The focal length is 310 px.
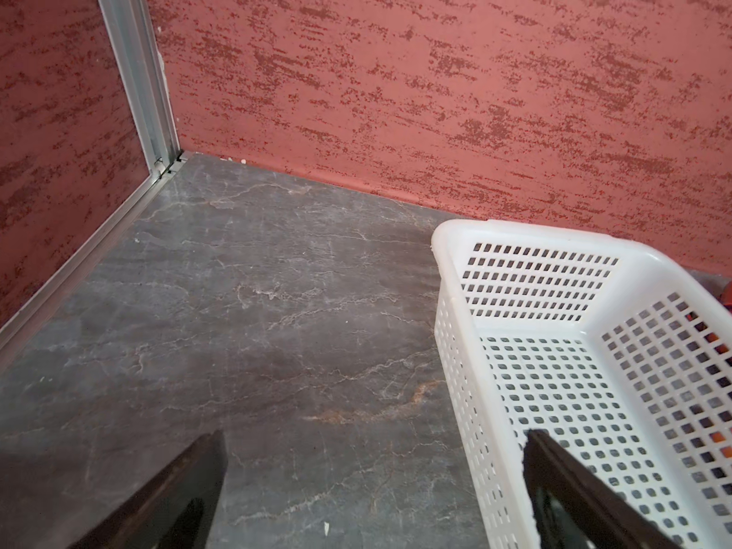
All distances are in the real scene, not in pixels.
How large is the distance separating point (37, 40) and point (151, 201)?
0.470ft

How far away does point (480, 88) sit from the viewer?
0.374 meters

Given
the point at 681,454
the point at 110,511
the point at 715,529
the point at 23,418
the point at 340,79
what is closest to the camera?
the point at 110,511

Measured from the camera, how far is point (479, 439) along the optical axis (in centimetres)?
20.3

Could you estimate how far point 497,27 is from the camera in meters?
0.332

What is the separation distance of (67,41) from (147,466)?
359 mm

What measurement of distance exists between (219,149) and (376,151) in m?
0.229

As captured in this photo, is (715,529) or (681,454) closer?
(715,529)

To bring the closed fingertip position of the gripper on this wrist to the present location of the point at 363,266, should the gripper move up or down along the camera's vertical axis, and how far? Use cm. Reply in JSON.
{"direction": "up", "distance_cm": 5.9}

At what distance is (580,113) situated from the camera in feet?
1.263

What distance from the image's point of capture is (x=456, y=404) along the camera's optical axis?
249mm

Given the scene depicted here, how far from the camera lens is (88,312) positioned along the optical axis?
0.836ft

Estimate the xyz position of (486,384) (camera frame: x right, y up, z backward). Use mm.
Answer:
(67, -57, -169)

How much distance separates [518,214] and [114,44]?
562 millimetres

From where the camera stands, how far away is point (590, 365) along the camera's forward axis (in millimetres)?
321

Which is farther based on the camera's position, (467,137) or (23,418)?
(467,137)

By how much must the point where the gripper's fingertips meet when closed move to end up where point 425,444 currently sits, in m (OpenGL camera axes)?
(0.045, -0.076, -0.147)

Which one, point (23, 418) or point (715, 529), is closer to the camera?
point (23, 418)

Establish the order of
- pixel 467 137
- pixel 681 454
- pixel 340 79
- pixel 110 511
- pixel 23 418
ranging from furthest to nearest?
pixel 467 137 > pixel 340 79 > pixel 681 454 > pixel 23 418 > pixel 110 511

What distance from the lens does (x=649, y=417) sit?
0.285 metres

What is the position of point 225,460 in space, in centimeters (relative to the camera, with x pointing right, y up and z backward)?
(-4.5, -5.6, -10.0)

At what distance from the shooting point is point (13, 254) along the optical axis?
0.277 m

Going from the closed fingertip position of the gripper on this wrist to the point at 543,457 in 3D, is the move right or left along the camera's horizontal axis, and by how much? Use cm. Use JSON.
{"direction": "right", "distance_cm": 4.7}

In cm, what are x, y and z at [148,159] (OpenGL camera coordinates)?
(-29.9, 14.8, -43.0)

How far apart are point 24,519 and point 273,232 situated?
265 millimetres

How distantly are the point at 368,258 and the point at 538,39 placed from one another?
0.295 m

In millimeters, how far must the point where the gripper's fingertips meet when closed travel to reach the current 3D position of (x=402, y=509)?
157
